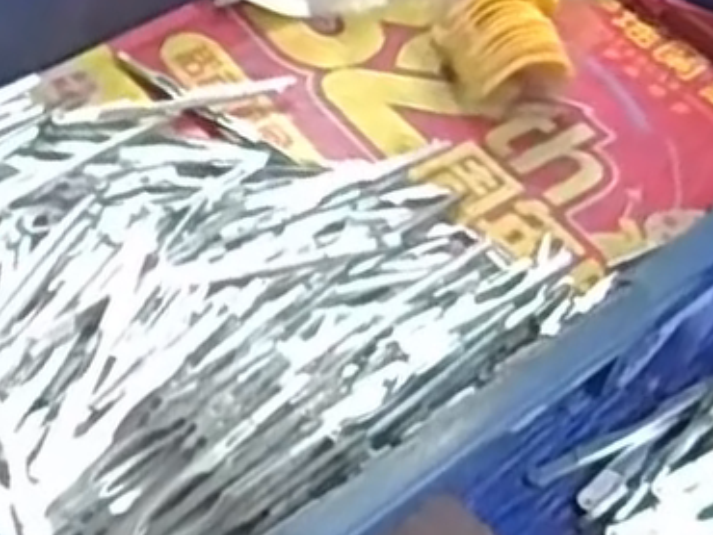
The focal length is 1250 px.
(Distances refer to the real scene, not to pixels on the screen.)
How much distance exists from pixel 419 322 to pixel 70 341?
12.7 centimetres

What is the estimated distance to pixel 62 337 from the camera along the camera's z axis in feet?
1.392

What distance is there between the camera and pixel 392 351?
17.61 inches

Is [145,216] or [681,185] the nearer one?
[145,216]

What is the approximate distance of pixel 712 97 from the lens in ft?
1.912

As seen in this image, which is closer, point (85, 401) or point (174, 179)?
point (85, 401)

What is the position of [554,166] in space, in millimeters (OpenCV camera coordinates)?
(86, -44, 542)

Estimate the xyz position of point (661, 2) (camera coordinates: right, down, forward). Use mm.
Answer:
(149, -129, 604)

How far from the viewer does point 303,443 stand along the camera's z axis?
0.389 meters

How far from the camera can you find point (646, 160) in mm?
550

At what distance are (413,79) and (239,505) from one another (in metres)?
0.253

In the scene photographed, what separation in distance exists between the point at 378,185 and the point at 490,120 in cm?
7.3

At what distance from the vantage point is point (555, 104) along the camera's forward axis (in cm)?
56.7

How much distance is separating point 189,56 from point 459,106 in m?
0.124

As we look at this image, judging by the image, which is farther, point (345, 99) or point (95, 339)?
point (345, 99)

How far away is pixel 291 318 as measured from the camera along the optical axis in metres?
0.442

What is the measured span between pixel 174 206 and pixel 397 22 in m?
0.170

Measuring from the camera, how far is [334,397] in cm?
40.6

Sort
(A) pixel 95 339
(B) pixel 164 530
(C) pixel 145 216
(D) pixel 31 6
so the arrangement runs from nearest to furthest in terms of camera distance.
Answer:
(B) pixel 164 530 < (A) pixel 95 339 < (C) pixel 145 216 < (D) pixel 31 6

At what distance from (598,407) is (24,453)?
210 mm

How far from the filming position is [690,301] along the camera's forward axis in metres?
0.508

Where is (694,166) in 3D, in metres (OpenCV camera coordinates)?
(0.148, -0.045, 0.550)

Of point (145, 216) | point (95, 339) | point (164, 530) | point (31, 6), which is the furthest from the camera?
point (31, 6)
